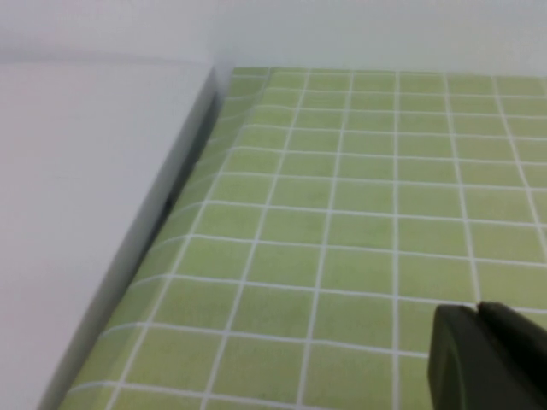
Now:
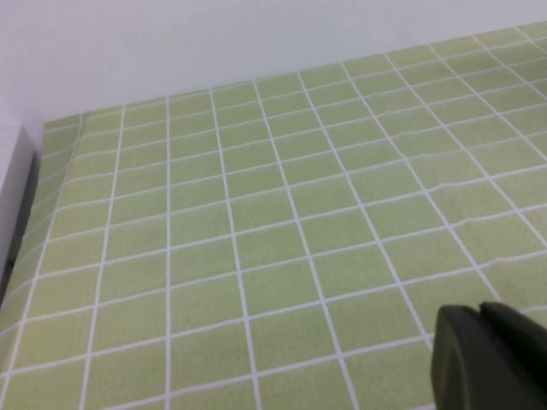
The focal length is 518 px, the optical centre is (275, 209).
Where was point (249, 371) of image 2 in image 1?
[390, 347]
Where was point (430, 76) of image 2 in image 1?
out of view
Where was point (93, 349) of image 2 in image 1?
[247, 279]
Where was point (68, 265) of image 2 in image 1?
[236, 199]
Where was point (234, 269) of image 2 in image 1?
[391, 248]
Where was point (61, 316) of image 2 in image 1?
[224, 241]
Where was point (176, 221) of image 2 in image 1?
[341, 188]
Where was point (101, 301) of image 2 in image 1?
[260, 238]
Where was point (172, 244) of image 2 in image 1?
[333, 208]
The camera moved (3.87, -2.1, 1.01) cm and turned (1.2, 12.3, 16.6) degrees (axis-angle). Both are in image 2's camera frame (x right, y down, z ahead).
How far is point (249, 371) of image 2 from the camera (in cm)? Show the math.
Match in image 1: (390, 347)
Lens distortion: small
Corrected for the turn = (390, 347) rotated by (-1.2, -12.3, -16.6) degrees = (314, 332)
Parallax in x = 314 - 249 = 65 px
Pixels from centre = 314 - 275 = 39 px
Depth = (focal length · move right - pixels from centre · move ahead) / parallax = (518 · 3.87 - 39 · 1.01) / 65 = (2004.66 - 39.39) / 65 = 1965.27 / 65 = 30.2 cm
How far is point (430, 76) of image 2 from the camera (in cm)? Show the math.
Match in image 1: out of view, so can't triangulate
Depth ≈ 57.4 cm
